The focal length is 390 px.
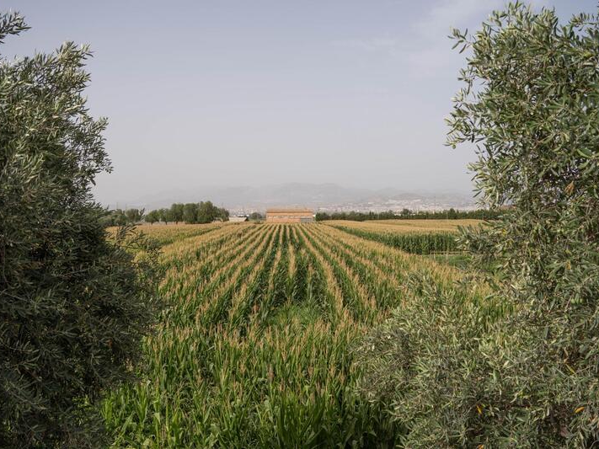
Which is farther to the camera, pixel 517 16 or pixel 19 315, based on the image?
pixel 517 16

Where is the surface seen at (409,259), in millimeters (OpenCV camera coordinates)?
(5348, 1696, 19089)

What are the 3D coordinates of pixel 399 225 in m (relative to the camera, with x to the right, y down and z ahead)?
(15.87, 0.14, 61.86)

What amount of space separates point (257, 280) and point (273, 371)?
800 cm

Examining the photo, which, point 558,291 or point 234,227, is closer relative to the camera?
point 558,291

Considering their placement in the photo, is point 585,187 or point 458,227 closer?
point 585,187

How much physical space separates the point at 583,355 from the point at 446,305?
110 centimetres

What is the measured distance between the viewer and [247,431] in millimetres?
4447

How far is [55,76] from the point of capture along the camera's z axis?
9.06 feet

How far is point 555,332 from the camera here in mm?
2511

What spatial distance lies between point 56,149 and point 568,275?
10.4 ft

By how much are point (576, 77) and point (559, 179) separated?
0.61 m

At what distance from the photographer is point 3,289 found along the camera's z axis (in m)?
2.00

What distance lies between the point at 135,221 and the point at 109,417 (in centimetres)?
314

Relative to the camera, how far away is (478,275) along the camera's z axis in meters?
2.77

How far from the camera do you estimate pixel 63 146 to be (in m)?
2.55

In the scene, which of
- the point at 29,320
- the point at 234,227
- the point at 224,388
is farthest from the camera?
the point at 234,227

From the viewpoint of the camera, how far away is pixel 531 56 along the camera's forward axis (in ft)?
8.09

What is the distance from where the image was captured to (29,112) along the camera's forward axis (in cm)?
220

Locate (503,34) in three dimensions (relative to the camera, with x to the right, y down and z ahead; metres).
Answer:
(1.33, -1.25, 2.58)

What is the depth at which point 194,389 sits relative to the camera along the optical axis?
5.62 metres

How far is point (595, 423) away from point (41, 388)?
3.26m

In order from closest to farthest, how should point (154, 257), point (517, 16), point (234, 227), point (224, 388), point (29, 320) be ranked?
point (29, 320)
point (517, 16)
point (154, 257)
point (224, 388)
point (234, 227)
